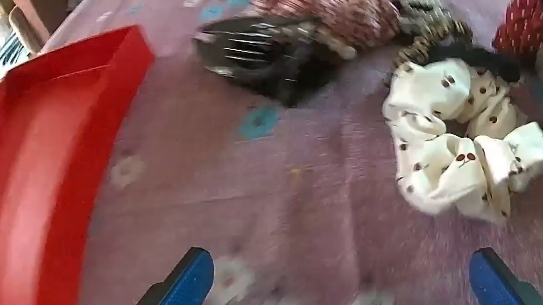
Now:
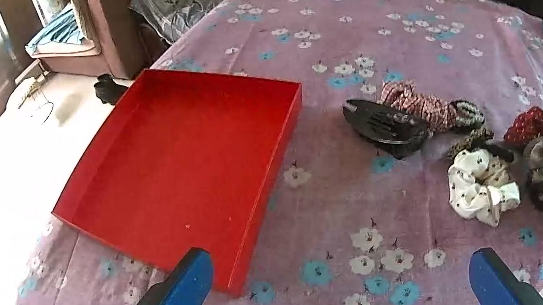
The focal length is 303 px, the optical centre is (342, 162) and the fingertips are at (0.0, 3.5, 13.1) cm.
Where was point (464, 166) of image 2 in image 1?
[414, 98]
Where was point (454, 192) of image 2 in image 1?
[406, 157]
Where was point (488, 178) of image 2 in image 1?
[476, 120]
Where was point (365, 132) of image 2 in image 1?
[220, 69]
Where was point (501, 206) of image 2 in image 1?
[515, 182]
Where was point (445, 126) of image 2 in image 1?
[378, 34]
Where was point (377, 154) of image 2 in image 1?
[252, 106]
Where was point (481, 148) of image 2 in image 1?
[450, 58]
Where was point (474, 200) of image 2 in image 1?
[447, 176]
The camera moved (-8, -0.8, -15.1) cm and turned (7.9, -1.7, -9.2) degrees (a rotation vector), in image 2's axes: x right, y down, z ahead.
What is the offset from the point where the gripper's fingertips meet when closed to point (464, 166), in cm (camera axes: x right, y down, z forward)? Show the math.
Same point in image 1: (414, 98)
Lens distortion: too large to triangulate
Estimated depth ≈ 26.9 cm
Right of the camera ≈ 11.5 cm
Down from the camera ≈ 0.4 cm
From the fingertips = (right, down, depth) - fingertips = (11.5, 0.4, 26.9) - (0.0, 3.5, 13.1) = (11.5, -3.1, 13.8) cm
Between the fingers? no
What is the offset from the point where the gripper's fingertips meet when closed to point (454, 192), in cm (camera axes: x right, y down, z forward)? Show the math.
Same point in image 1: (406, 157)
Lens distortion: too large to triangulate
Estimated depth ≈ 28.0 cm
Right of the camera ≈ 10.9 cm
Down from the camera ≈ 2.9 cm
From the fingertips = (right, down, depth) - fingertips = (10.9, 2.9, 28.0) - (0.0, 3.5, 13.1) = (10.9, -0.6, 14.9) cm
Between the fingers? no
